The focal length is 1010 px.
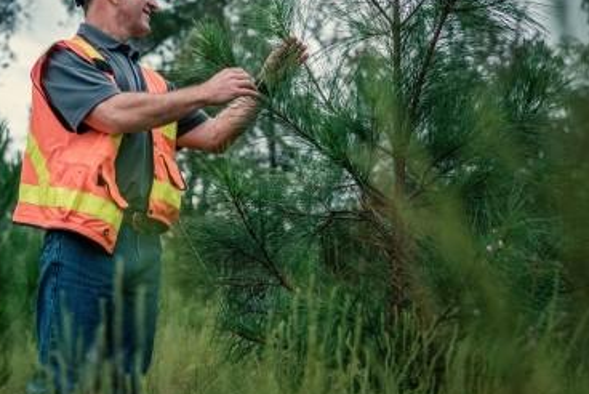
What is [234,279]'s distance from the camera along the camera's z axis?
3864 millimetres

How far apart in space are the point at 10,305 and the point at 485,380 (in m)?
4.89

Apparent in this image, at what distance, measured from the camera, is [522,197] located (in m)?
3.60

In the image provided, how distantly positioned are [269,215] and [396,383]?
1111 millimetres

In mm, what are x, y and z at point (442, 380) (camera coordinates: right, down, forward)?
(486, 601, 3314)

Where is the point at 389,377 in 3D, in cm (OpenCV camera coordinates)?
(25, 47, 262)

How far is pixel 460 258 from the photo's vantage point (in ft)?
4.86

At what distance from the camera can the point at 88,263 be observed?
335 cm

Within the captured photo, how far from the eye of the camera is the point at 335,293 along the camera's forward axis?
327 centimetres

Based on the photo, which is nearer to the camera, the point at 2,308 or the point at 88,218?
the point at 88,218

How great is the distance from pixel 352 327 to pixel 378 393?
255 millimetres

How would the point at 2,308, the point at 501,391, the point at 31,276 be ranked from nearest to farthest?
the point at 501,391, the point at 2,308, the point at 31,276

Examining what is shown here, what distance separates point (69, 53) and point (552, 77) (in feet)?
5.76

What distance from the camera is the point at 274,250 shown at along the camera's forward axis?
12.6ft

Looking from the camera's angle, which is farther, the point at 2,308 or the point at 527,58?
the point at 2,308

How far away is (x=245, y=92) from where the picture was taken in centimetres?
335

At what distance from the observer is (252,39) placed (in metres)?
3.71

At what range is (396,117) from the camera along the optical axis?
3.43m

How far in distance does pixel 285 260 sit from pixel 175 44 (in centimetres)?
1655

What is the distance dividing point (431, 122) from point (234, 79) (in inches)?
29.6

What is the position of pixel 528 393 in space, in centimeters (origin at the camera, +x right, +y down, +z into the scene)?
(29, 25, 127)

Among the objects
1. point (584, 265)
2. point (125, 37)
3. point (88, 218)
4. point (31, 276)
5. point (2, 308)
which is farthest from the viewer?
point (31, 276)
